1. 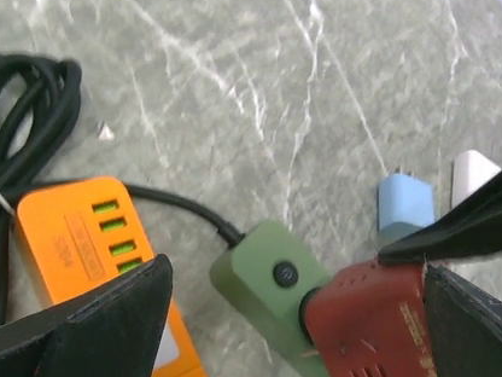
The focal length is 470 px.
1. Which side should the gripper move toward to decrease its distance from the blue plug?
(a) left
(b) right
b
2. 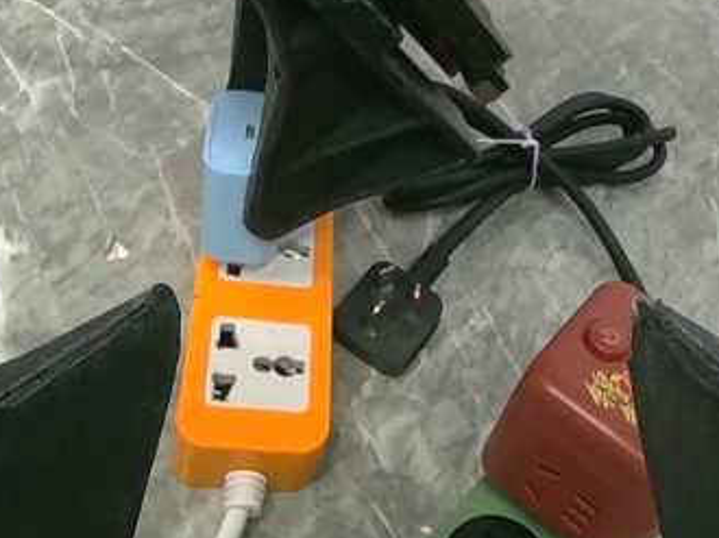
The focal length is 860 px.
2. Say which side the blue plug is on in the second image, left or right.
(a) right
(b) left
b
